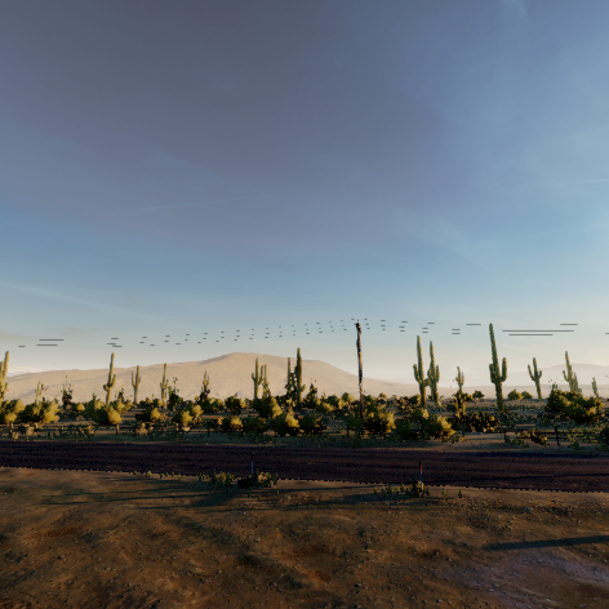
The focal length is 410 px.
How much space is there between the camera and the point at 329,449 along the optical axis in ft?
82.9

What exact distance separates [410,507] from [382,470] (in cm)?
529

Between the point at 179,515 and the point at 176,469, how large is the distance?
6.62 m

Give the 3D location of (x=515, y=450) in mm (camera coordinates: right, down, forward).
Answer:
(11844, 8346, 24926)

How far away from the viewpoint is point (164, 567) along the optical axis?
973 cm

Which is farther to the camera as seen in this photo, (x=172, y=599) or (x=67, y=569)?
(x=67, y=569)

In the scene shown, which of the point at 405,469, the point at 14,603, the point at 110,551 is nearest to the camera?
the point at 14,603

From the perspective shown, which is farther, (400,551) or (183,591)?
(400,551)

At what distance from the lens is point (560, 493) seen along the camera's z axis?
15.6 meters

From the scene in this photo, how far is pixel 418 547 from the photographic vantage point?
430 inches

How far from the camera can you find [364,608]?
8.11m

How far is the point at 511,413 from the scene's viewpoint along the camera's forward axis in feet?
155

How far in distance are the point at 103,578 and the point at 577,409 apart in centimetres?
4005

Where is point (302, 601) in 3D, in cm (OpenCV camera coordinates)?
(-9, 573, 836)

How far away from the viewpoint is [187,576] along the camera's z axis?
366 inches

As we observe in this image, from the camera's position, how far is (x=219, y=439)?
29.7 metres

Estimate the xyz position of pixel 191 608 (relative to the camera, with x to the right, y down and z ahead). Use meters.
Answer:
(-2.16, 5.70, 8.01)

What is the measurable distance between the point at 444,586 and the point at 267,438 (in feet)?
67.6

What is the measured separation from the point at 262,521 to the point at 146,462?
10777mm

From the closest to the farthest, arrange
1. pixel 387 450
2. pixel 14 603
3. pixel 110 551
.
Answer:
pixel 14 603 < pixel 110 551 < pixel 387 450

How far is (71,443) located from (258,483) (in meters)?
19.0

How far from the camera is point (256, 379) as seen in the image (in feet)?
224

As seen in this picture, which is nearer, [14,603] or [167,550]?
[14,603]
